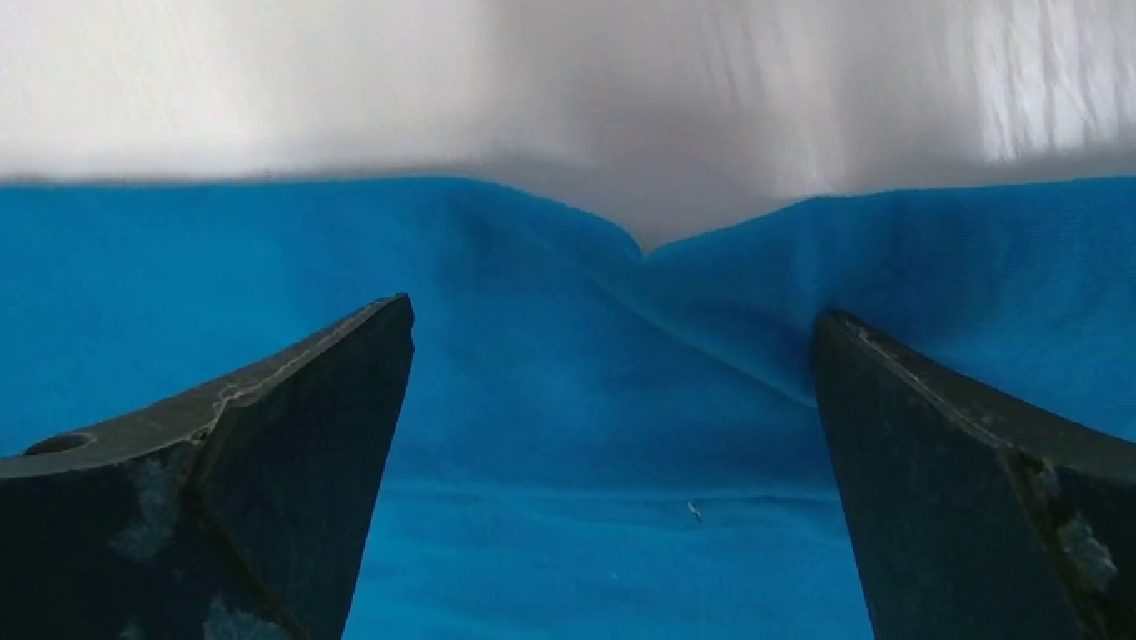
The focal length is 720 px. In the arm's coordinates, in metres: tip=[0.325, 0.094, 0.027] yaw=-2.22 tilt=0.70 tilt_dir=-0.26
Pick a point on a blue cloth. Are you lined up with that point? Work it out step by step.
Blue cloth: at (1116, 294)
Where the gripper would land if lowered straight down: (621, 311)
Gap right in the picture: about 0.094 m
Gap up in the picture: about 0.012 m
Picture right, in the arm's axes = (cos(yaw), sin(yaw)) = (cos(-2.22), sin(-2.22)) = (-0.605, -0.797)
Picture up, in the arm's axes = (-sin(yaw), cos(yaw)) = (0.797, -0.605)
Move = gap right * picture right + gap up * picture up = 0.094 * (-0.605, -0.797) + 0.012 * (0.797, -0.605) = (-0.047, -0.082) m
Goal = tip + move = (0.325, 0.094) + (-0.047, -0.082) = (0.278, 0.012) m
Distance to move = sqrt((-0.047)^2 + (-0.082)^2) = 0.095 m
Lined up (within 0.02 m)? 0.095 >= 0.02, so no
